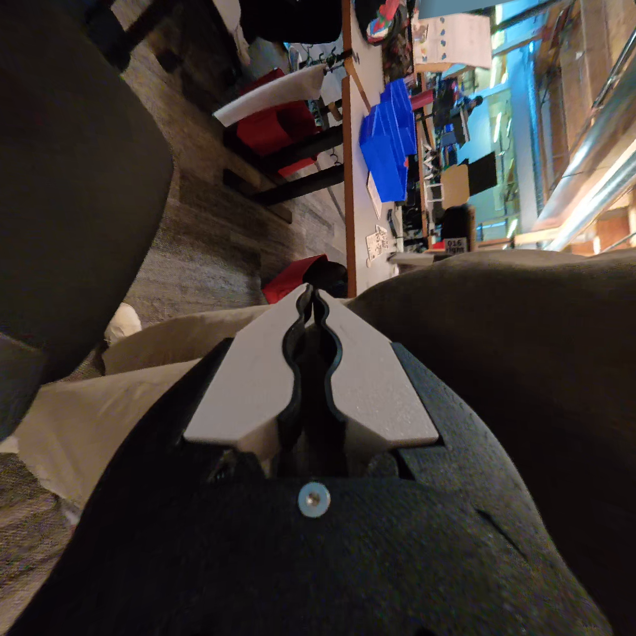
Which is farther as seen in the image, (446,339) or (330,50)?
(330,50)

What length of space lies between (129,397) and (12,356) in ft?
0.83

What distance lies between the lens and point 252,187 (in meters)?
1.49

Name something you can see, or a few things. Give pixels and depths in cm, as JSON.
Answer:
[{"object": "white table", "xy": [361, 206], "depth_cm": 94.2}]

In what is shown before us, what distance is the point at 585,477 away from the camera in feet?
0.46

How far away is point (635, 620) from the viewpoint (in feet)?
0.38

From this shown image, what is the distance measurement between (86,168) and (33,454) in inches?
20.17

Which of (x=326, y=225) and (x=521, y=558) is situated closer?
(x=521, y=558)

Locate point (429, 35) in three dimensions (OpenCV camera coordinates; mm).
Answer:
(566, -1440, 1359)

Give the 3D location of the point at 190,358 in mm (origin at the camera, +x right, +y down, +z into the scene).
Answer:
(-235, 74, 493)

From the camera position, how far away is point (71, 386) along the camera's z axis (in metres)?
0.46

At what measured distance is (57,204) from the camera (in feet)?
1.26

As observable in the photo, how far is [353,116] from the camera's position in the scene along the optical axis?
0.92 metres

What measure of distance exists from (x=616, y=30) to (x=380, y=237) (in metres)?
6.71

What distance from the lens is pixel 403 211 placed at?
272.8 centimetres

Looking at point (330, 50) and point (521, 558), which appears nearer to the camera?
point (521, 558)

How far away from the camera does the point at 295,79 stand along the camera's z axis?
96.5cm

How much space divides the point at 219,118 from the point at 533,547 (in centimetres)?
134.5
